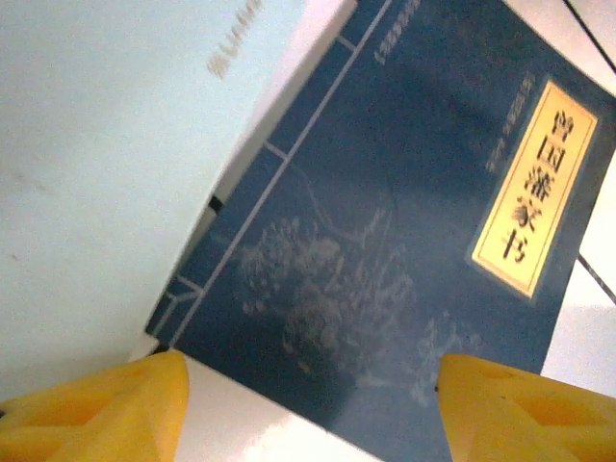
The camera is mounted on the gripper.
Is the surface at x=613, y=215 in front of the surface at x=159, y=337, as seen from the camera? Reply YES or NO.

NO

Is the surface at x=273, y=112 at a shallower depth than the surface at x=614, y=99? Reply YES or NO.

YES

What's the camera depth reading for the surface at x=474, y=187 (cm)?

Close to 14.7cm.

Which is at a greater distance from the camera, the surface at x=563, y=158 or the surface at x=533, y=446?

That would be the surface at x=563, y=158.

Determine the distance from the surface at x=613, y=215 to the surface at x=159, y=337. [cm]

The distance is about 21.6cm.

